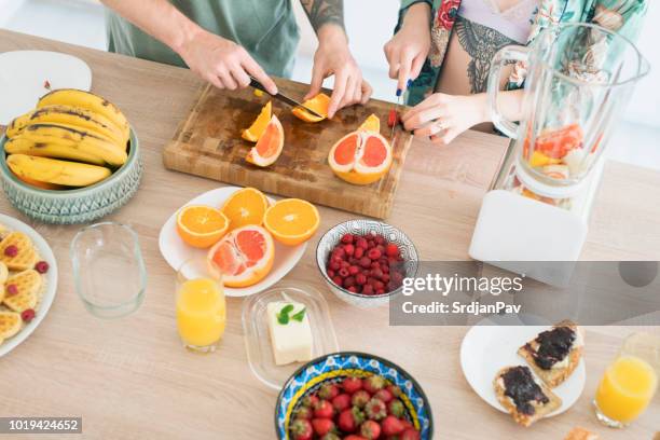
<question>Compute the depth of the glass butter dish in camera coordinates.</question>
<answer>1.43 m.</answer>
<question>What's the distance from my viewpoint to the banana @ (69, 121)?</question>
<answer>1.49 m.</answer>
<question>depth of the bowl of raspberry @ (366, 261)</question>
<answer>1.47 m.</answer>
